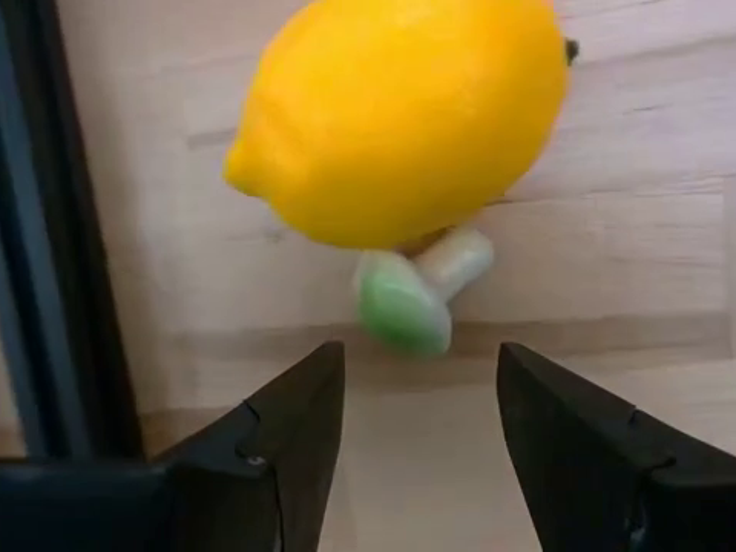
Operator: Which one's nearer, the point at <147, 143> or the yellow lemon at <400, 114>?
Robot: Looks like the yellow lemon at <400, 114>.
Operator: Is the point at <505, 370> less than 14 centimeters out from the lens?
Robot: yes
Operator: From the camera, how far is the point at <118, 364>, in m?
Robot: Roughly 0.138 meters from the viewpoint.
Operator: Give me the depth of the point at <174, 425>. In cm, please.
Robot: Approximately 14.2 centimeters.
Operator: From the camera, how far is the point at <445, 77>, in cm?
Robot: That's 7.8 centimeters.
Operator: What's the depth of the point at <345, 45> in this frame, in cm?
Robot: It's roughly 8.1 centimeters from the lens.
